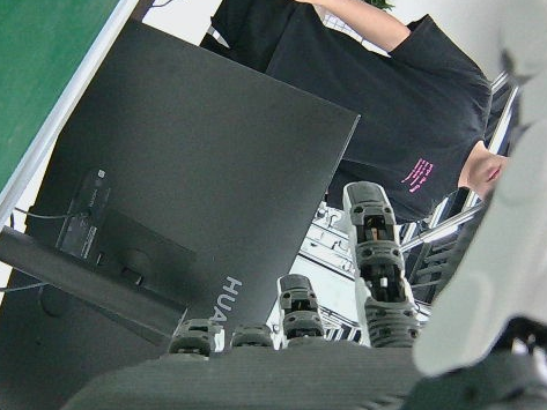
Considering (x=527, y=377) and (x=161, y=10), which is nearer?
(x=527, y=377)

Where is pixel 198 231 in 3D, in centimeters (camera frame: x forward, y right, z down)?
(58.8, -8.3, 2.9)

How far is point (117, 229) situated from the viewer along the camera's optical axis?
0.613m

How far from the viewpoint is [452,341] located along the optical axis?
0.076 meters

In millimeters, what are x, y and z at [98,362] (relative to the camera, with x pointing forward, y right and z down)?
(633, -208, 187)

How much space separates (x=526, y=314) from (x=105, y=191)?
0.586m

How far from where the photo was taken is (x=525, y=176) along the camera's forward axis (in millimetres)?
77

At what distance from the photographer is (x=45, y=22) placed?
0.210 meters

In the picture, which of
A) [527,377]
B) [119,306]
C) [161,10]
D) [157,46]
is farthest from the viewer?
[161,10]

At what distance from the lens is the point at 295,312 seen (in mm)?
221

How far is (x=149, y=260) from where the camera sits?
60.6cm

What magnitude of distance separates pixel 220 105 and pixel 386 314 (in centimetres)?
43.2

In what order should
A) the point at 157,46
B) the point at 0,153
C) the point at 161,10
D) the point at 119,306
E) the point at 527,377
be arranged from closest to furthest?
1. the point at 527,377
2. the point at 0,153
3. the point at 119,306
4. the point at 157,46
5. the point at 161,10

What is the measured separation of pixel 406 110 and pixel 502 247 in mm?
1384

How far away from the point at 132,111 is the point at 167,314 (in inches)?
9.01

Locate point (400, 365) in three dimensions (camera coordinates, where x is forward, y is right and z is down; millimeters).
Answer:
(93, 22, 28)

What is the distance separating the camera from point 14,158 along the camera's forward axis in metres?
0.232

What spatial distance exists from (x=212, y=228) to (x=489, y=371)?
0.523 metres

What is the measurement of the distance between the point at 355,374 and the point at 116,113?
560mm

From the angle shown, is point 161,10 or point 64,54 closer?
point 64,54

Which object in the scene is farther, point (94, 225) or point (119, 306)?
point (94, 225)

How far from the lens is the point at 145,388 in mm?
89

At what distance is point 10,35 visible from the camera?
0.193 m
